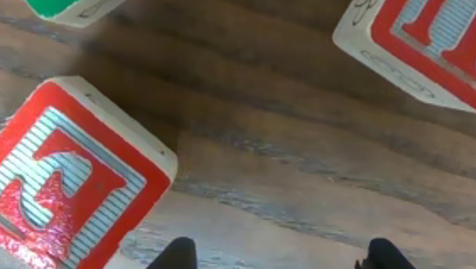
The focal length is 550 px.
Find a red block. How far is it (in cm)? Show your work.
Position in the image: (61, 203)
Edge pixels: (0, 130), (127, 234)
Size in pixels = √((127 - 0)² + (234 - 130)²) = 164 px
True size ≈ 2.9 cm
Depth = focal length × true size / size in pixels = 550 × 2.9 / 164 = 9.7 cm
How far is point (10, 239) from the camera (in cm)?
9.8
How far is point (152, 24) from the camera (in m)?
0.130
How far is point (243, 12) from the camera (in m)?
0.132
